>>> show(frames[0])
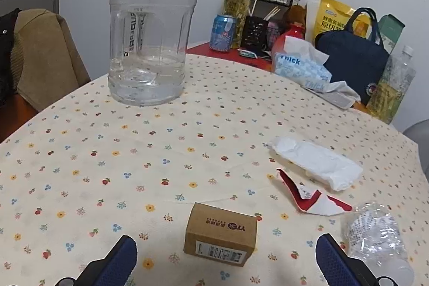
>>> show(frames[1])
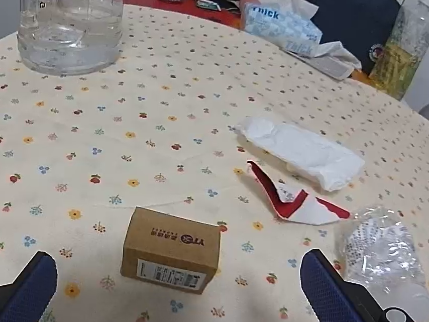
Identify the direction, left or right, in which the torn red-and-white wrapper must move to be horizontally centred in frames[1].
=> left
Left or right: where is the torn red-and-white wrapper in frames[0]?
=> right
